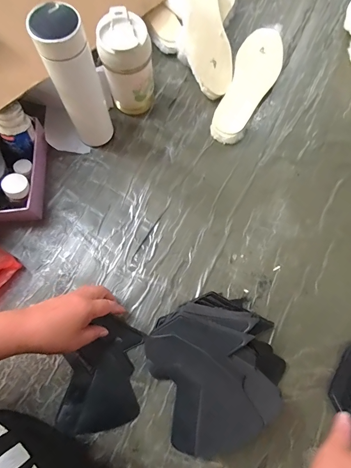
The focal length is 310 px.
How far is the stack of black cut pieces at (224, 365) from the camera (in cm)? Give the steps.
Opposite edges: (194, 299), (242, 446)
True size ~ 22.8 cm
Size in pixels = sqrt((242 - 194)**2 + (446 - 299)**2) = 155 px
Distance from the camera = focal length * true size / size in pixels = 310 * 22.8 / 155 = 45.6 cm
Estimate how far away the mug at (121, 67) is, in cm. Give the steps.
Opposite edges: (116, 6), (138, 115)
True size ~ 19.2 cm
Size in pixels = sqrt((138 - 116)**2 + (115 - 6)**2) = 111 px
Distance from the camera = focal length * true size / size in pixels = 310 * 19.2 / 111 = 53.6 cm
